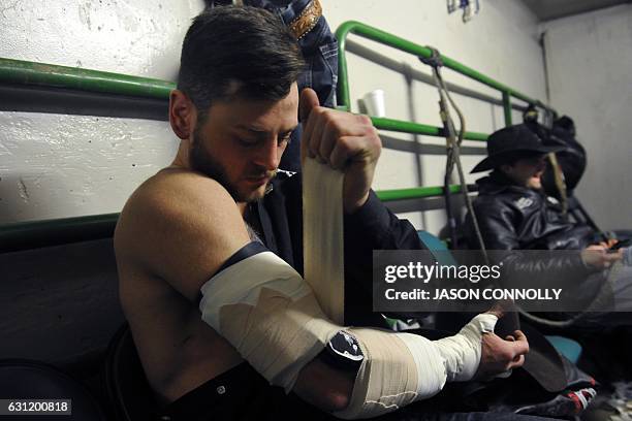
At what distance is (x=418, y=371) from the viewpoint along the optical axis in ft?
2.04

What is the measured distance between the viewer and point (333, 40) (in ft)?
4.10

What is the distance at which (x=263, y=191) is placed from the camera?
2.54 ft

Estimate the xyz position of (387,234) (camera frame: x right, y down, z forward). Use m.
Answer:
(0.14, 0.05, 0.86)

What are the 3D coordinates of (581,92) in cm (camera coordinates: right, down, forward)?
(240, -107, 398)

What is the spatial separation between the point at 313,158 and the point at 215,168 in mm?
169

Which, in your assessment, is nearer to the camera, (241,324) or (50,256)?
(241,324)

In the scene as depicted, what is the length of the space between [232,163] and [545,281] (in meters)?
1.28

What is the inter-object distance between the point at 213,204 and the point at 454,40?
83.0 inches

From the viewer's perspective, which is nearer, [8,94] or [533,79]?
[8,94]

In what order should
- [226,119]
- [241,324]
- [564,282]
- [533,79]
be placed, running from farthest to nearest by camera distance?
[533,79] → [564,282] → [226,119] → [241,324]

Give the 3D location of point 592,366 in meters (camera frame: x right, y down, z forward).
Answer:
(0.90, 0.51, 1.44)

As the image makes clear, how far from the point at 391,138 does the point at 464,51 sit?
1030 millimetres

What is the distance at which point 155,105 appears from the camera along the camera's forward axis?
951 mm

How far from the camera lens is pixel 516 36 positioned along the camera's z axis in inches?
133

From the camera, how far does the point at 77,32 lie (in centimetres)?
84

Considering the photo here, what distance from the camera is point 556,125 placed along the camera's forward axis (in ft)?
11.0

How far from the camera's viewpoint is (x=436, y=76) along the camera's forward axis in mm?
1848

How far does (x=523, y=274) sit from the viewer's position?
1.53 m

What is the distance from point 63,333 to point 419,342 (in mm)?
621

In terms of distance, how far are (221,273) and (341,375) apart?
0.20m

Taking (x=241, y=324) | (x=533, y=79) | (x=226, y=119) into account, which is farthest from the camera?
(x=533, y=79)

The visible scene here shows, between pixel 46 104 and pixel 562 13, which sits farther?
pixel 562 13
